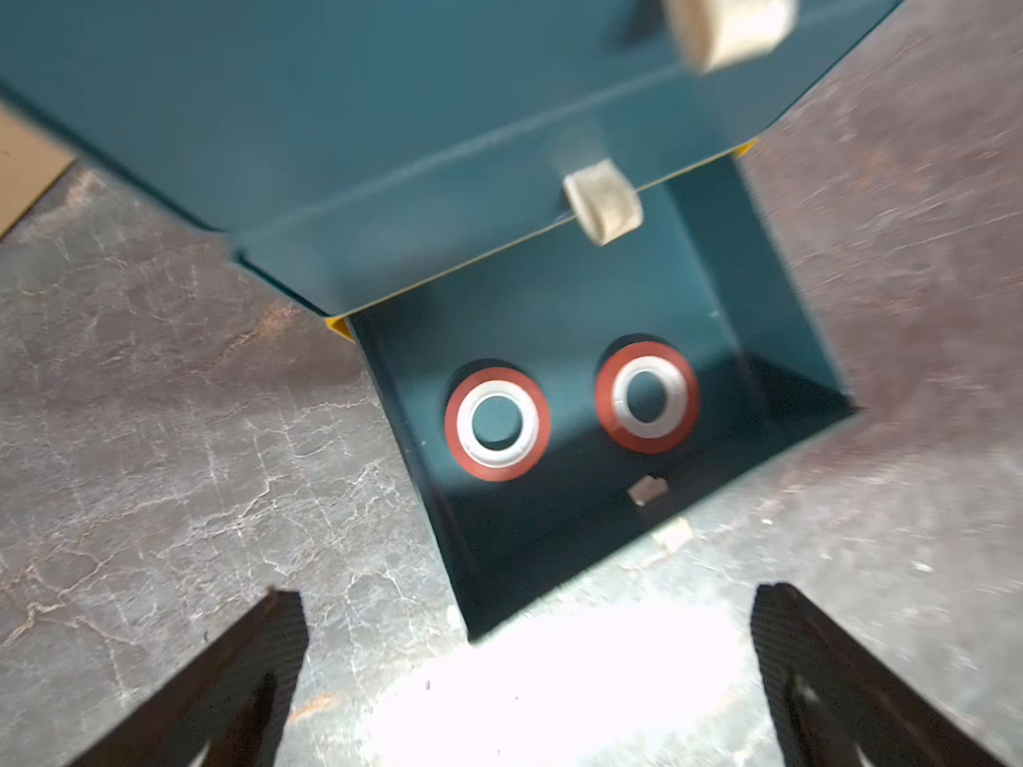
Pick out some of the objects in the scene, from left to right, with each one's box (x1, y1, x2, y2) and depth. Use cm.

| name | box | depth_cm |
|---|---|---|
| red and white ring | [444, 367, 551, 482] | 23.6 |
| red and white ring | [595, 341, 700, 454] | 25.0 |

